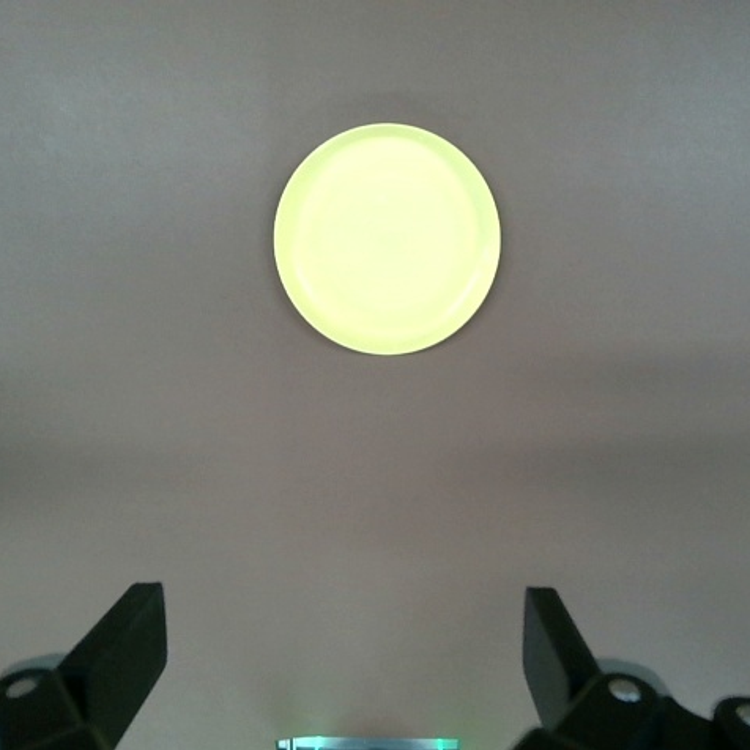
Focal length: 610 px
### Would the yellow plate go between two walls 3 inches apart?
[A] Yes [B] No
B

